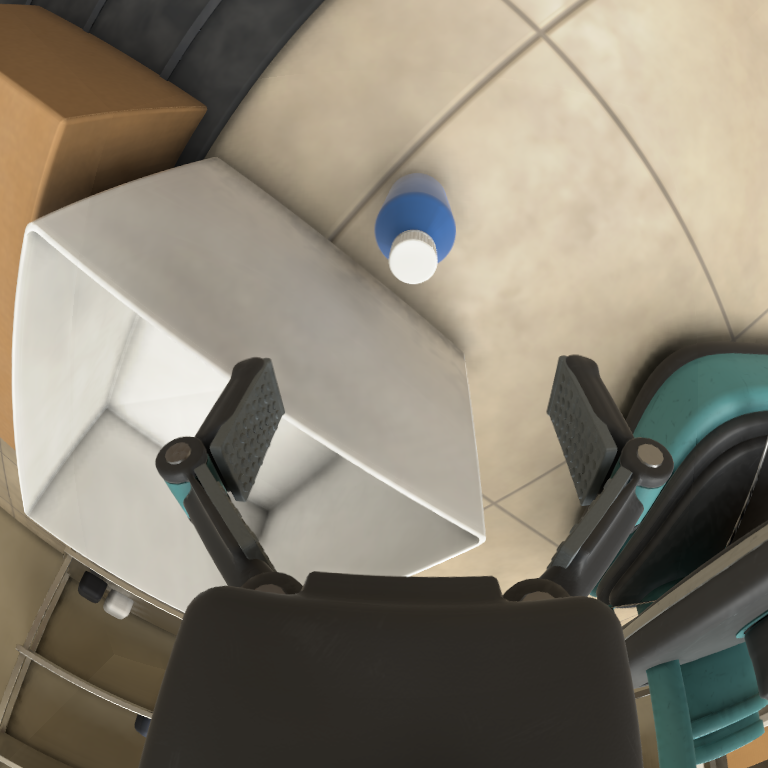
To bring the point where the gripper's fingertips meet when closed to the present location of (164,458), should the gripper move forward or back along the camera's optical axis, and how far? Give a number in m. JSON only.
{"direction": "back", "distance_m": 0.041}

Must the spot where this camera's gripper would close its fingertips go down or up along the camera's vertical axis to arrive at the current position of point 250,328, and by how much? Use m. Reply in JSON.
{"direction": "up", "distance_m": 0.035}

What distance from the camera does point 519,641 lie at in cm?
4.4

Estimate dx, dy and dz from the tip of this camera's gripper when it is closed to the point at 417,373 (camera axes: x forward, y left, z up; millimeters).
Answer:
(223, -20, 9)

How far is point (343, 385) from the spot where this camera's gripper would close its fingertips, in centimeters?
14.1

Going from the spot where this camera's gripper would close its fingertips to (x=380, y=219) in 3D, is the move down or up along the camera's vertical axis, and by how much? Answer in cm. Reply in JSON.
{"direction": "up", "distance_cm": 11.5}

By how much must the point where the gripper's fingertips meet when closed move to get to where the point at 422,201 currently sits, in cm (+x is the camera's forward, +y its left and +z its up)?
(11.6, -1.6, 12.4)

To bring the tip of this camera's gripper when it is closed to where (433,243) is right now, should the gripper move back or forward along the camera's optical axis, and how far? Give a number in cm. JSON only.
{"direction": "forward", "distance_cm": 9.1}

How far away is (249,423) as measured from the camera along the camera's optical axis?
0.117 metres

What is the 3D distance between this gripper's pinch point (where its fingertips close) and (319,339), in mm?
162

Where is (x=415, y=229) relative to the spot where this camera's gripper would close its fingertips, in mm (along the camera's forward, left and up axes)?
(103, -10, 97)

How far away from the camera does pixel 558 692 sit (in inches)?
1.47

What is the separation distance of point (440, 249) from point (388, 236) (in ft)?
0.119

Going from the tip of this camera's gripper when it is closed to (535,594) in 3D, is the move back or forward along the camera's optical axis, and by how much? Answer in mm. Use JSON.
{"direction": "back", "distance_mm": 76}

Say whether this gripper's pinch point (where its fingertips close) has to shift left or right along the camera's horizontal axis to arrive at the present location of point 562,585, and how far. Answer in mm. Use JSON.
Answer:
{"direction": "right", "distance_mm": 26}

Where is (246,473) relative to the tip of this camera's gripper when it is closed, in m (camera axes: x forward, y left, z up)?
(-0.023, 0.052, -0.027)

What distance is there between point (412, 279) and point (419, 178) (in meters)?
0.156

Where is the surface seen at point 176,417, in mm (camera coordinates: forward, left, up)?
(596, 341, -55)

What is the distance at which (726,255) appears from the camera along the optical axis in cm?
35.7

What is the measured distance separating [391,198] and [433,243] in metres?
0.067
